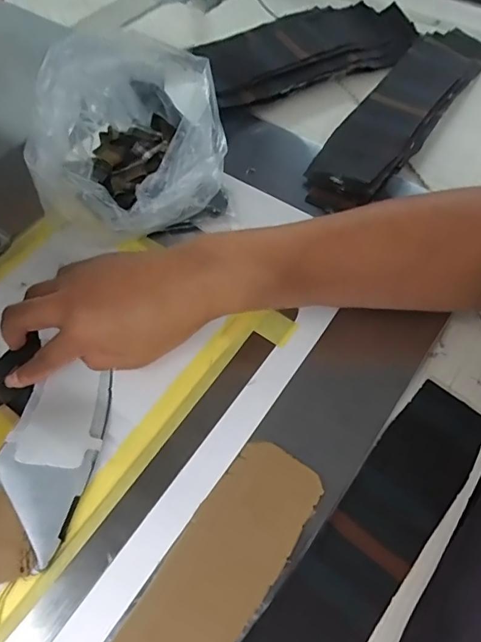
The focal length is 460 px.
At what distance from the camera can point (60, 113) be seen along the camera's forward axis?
405 millimetres

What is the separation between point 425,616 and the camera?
0.231m

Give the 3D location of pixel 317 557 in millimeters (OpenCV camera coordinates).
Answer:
(47, 145, 275)

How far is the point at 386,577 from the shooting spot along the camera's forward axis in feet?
0.884

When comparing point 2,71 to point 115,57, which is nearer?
point 115,57

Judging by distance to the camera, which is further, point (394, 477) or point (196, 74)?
point (196, 74)

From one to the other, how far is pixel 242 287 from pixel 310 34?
391 millimetres

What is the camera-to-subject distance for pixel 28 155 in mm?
405

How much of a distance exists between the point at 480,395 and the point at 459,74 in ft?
1.263

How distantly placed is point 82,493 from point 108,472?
0.067ft

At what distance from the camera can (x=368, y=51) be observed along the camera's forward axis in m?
0.527

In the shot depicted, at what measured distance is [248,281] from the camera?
0.970 feet

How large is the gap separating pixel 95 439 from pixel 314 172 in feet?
0.983

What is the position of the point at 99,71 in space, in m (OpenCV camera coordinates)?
(-0.116, -0.207, 0.393)

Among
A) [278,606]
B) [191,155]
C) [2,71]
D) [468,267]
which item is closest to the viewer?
[278,606]

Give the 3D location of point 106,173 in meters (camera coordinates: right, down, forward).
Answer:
(-0.127, -0.139, 0.445)

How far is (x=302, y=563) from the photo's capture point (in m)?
0.272

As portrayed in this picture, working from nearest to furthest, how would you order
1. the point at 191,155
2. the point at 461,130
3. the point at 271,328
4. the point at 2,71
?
the point at 271,328 → the point at 191,155 → the point at 461,130 → the point at 2,71

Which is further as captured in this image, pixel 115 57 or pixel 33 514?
pixel 115 57

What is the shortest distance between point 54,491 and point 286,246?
0.685ft

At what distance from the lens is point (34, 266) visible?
1.315ft

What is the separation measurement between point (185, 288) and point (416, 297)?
0.160 meters

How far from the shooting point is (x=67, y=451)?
290mm
